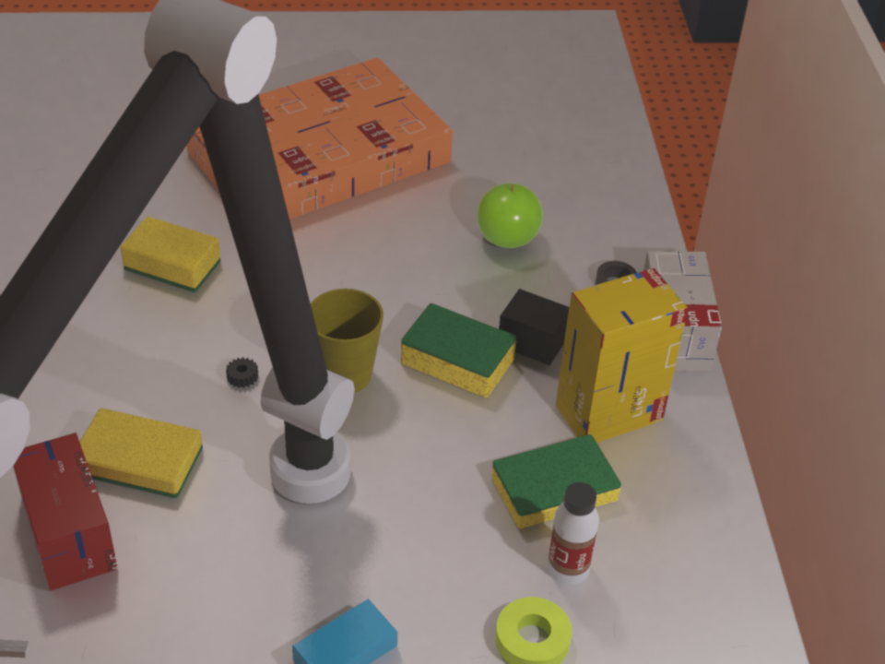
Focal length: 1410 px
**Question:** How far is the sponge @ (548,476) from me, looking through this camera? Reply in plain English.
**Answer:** Roughly 1.44 metres.

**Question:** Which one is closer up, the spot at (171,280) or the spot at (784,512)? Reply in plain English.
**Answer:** It's the spot at (171,280).

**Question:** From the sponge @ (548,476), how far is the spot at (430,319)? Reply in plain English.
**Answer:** I'd say 0.25 metres.

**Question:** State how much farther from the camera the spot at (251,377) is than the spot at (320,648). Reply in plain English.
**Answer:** Roughly 0.26 metres.

